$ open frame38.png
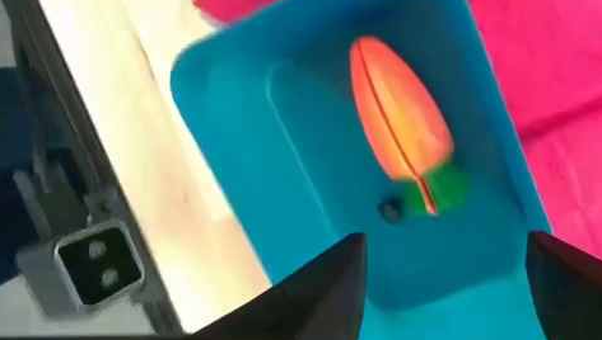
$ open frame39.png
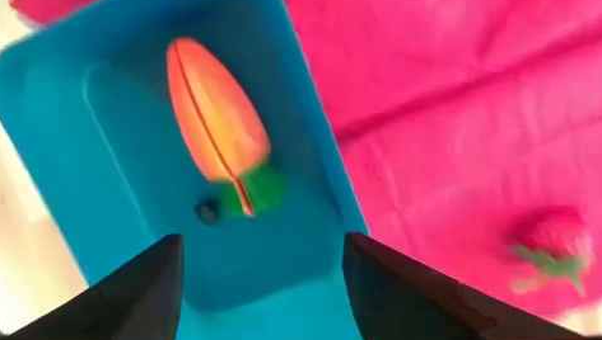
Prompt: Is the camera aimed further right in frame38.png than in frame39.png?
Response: No

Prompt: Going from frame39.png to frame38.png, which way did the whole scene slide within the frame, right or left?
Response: Right

